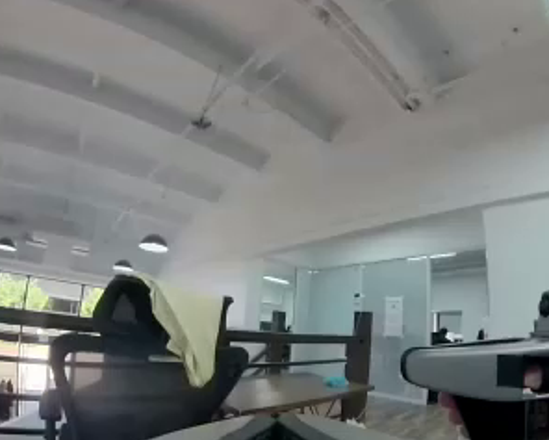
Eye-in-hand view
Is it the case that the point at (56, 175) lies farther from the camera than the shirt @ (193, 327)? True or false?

true

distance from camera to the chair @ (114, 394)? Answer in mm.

Roughly 530 mm from the viewpoint.

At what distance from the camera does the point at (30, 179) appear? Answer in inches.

Around 171.6 in.

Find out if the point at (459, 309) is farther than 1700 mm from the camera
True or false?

true

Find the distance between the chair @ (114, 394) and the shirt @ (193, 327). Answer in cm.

Just about 29.3 cm.

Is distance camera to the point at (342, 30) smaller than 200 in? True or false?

true

